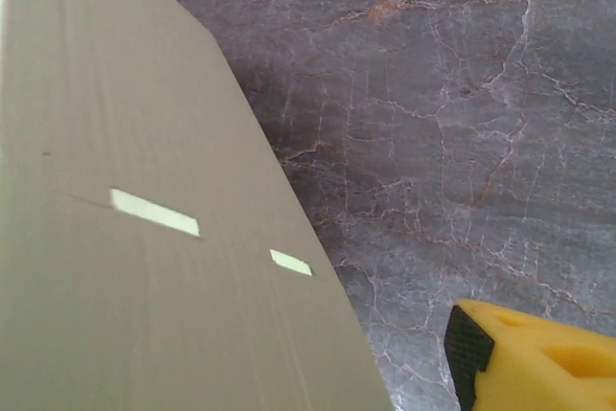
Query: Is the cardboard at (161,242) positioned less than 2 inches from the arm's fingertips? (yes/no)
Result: yes
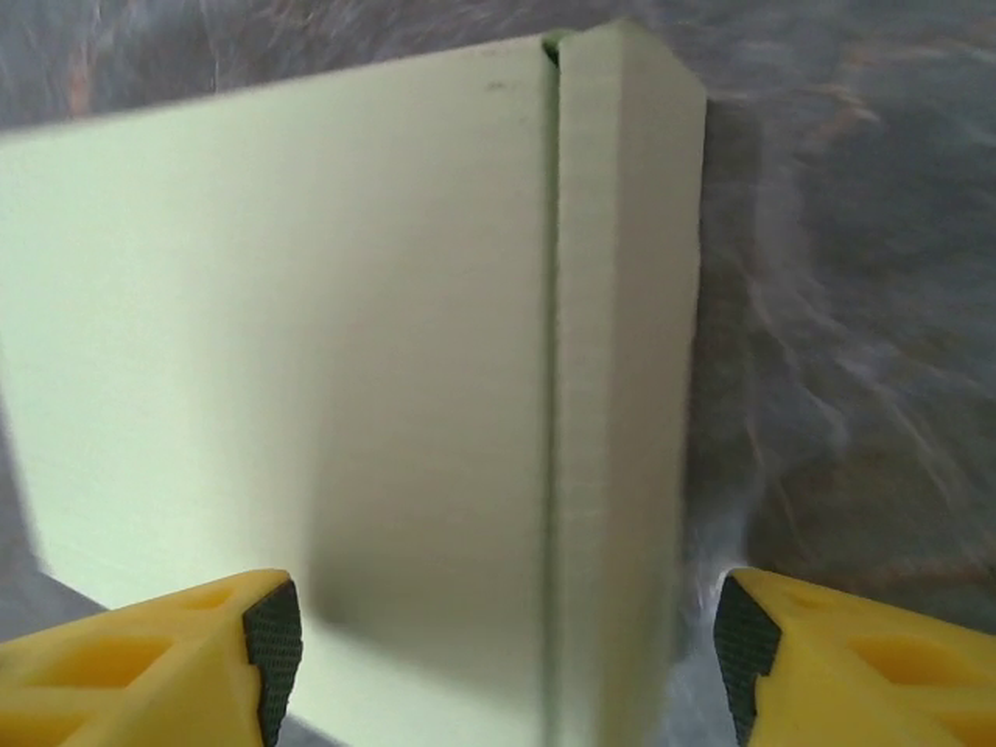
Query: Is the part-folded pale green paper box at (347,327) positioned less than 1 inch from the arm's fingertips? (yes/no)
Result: no
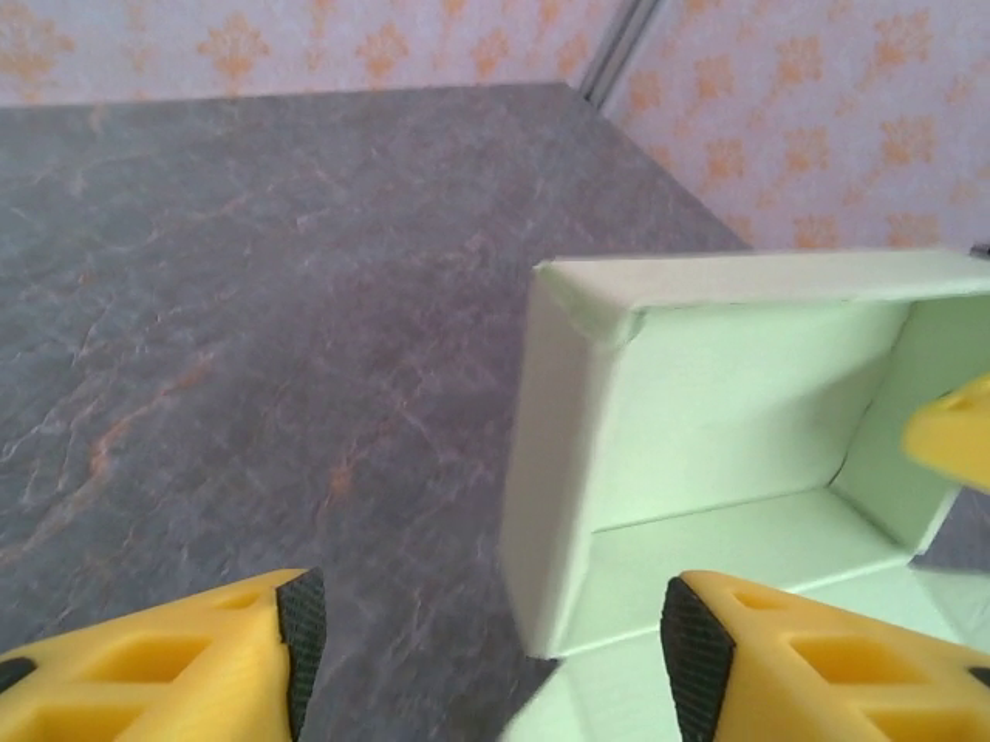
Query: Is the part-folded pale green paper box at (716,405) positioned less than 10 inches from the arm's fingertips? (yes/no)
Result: yes
